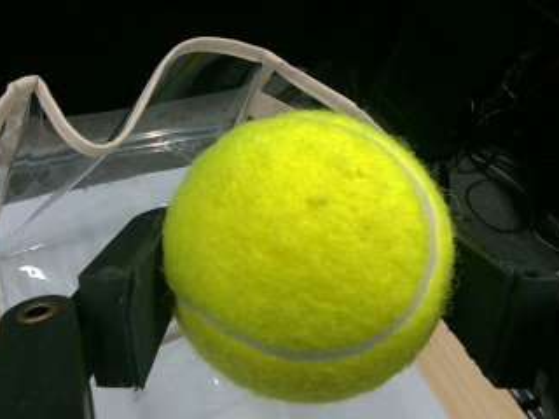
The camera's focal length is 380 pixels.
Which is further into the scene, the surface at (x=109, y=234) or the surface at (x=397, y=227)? the surface at (x=109, y=234)
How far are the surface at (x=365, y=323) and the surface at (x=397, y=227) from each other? 0.019 metres
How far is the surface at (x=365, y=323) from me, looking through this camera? 0.068 metres
